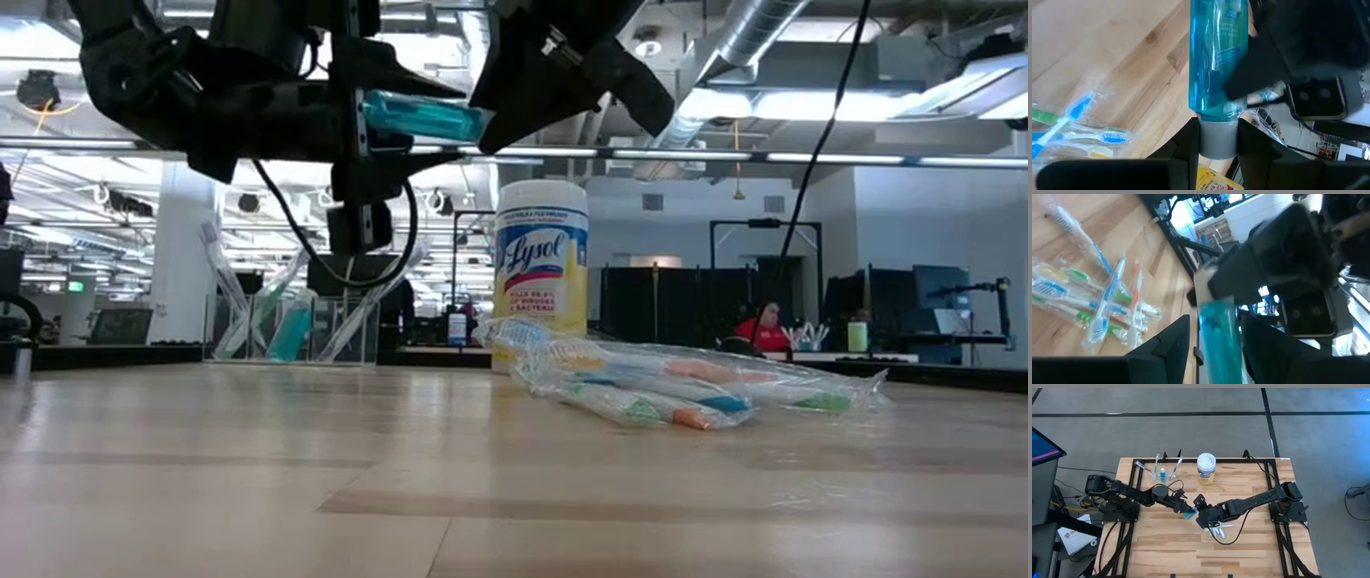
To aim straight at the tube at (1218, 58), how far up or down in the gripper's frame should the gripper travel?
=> Target offset 4.3 centimetres up.
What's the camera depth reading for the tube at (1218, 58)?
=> It's roughly 8.8 centimetres from the lens.
